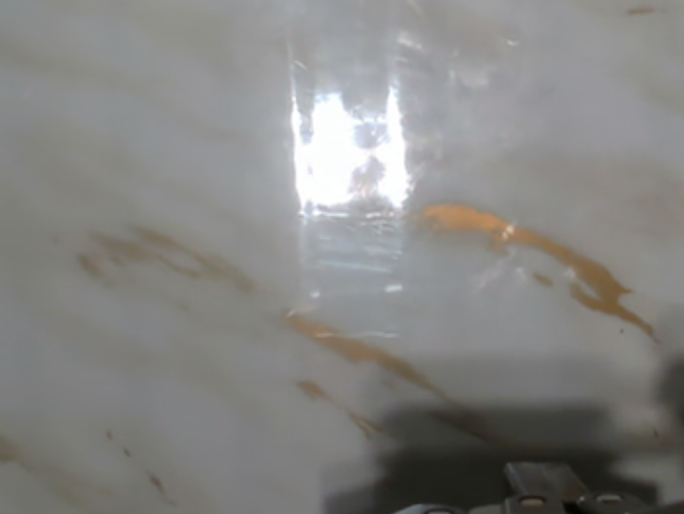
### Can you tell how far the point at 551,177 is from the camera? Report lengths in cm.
roughly 37.1 centimeters

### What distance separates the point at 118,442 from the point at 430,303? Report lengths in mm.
roughly 144 millimeters

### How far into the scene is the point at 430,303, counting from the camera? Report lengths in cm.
roughly 37.3 centimeters

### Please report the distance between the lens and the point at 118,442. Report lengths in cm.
roughly 37.8 centimeters

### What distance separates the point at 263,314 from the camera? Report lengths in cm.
roughly 37.6 centimeters

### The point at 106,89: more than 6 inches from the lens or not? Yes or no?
yes

